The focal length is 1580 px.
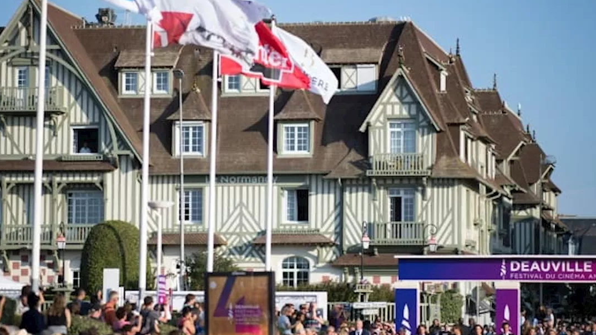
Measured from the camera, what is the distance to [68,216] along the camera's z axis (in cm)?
6407

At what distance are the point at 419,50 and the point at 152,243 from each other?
13.6 m

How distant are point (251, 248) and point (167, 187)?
4.37 meters

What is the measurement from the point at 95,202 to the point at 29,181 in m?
2.88

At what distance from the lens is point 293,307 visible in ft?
122

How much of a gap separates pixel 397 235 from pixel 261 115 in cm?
787

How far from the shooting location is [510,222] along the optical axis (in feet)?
261

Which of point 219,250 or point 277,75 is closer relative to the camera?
point 277,75

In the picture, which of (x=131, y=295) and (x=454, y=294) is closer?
(x=131, y=295)

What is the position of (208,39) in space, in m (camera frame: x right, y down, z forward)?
(-1.94, -2.79, 34.39)

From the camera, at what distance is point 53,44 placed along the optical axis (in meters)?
62.6

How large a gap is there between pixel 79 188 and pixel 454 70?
1759 centimetres

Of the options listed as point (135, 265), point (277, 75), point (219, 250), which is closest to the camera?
point (277, 75)

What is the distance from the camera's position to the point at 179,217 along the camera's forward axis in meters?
64.6

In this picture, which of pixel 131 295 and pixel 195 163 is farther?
pixel 195 163

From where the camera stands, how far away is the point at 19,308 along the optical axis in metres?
32.2

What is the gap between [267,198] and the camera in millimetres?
43853

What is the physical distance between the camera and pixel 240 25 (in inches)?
1370

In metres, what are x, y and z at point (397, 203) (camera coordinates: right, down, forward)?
(3.98, 1.46, 63.42)

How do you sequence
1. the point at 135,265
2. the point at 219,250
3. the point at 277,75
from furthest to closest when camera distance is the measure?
the point at 219,250 > the point at 135,265 > the point at 277,75

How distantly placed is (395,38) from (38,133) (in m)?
37.4

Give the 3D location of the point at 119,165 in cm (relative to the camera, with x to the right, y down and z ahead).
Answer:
(-716, -8, 6350)

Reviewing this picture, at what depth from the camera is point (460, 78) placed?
2815 inches
